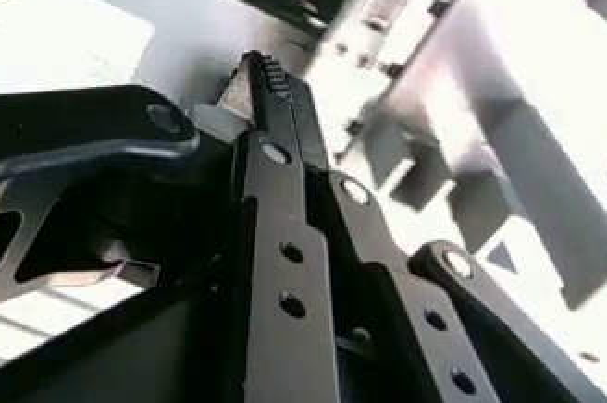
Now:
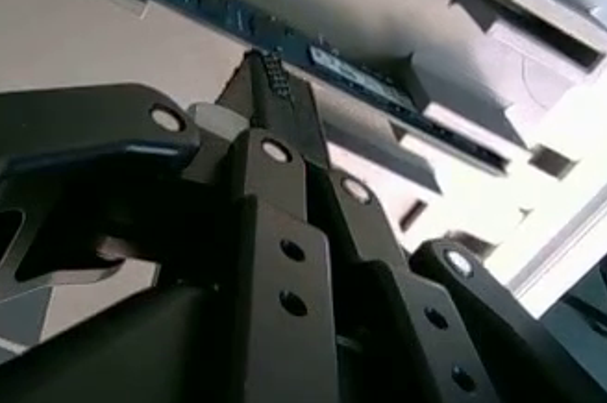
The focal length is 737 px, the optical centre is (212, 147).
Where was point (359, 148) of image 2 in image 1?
out of view
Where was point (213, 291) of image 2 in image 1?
on the gripper
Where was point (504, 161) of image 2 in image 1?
out of view
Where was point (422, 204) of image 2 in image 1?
out of view
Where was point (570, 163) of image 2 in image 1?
out of view
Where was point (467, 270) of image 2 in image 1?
on the gripper
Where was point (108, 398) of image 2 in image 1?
on the gripper
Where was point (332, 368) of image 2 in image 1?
on the gripper
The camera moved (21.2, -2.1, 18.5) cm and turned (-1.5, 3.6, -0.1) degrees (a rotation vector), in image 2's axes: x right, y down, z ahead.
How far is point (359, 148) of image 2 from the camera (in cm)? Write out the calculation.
Same point in image 1: out of view, so can't triangulate
Depth by eye ≈ 21.3 cm
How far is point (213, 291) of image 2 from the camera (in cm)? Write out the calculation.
Same point in image 1: it moves with the camera, so can't triangulate
Depth by eye ≈ 9.3 cm
